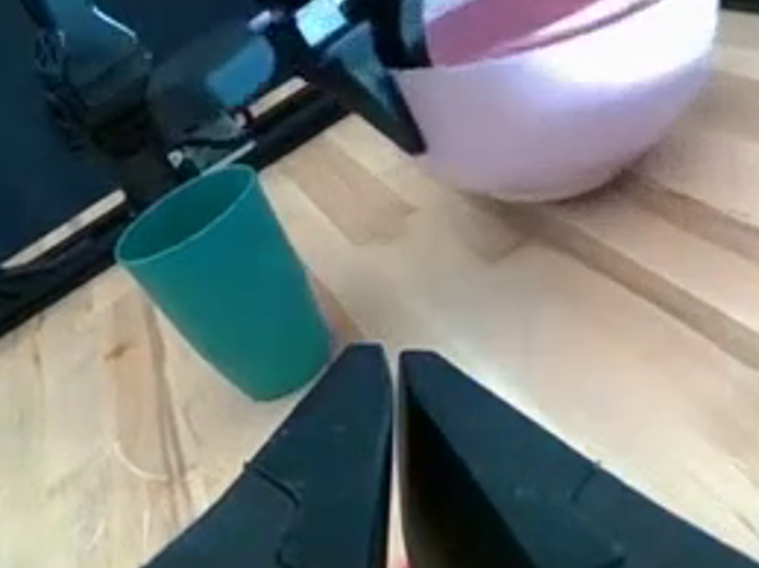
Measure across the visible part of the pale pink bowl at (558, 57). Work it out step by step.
True size ≈ 14.7 cm
Edges: (413, 113), (717, 37)
Size in pixels = √((717 − 413)² + (113 − 37)²) = 313 px
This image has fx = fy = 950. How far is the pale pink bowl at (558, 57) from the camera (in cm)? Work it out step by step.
Distance = focal length × true size / size in pixels = 950 × 14.7 / 313 = 44.6 cm
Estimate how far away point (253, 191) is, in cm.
44.9
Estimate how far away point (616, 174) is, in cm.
49.2
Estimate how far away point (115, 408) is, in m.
0.572
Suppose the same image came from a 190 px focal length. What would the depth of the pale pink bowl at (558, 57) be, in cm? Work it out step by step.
Distance = focal length × true size / size in pixels = 190 × 14.7 / 313 = 8.9 cm
